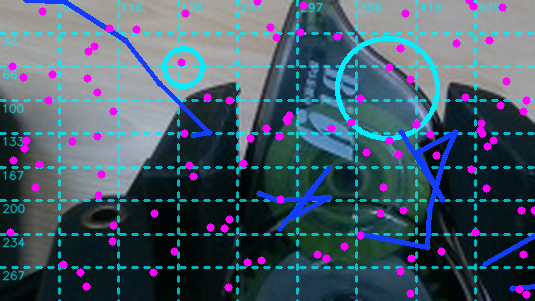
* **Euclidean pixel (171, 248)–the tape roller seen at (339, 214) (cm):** 2.6
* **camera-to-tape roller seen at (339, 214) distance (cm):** 8.2
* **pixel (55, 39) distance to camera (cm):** 25.1
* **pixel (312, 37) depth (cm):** 9.1
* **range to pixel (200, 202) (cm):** 7.3
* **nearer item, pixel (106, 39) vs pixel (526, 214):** pixel (526, 214)
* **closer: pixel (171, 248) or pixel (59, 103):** pixel (171, 248)
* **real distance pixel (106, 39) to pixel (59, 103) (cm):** 3.8
